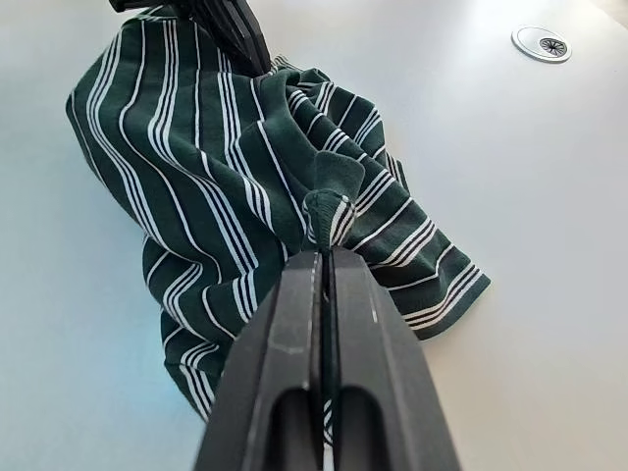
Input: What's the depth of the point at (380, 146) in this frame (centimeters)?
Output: 20.5
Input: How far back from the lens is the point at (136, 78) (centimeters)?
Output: 20.5
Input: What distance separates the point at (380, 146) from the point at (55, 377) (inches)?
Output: 9.1
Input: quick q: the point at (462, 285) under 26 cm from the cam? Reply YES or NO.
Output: YES
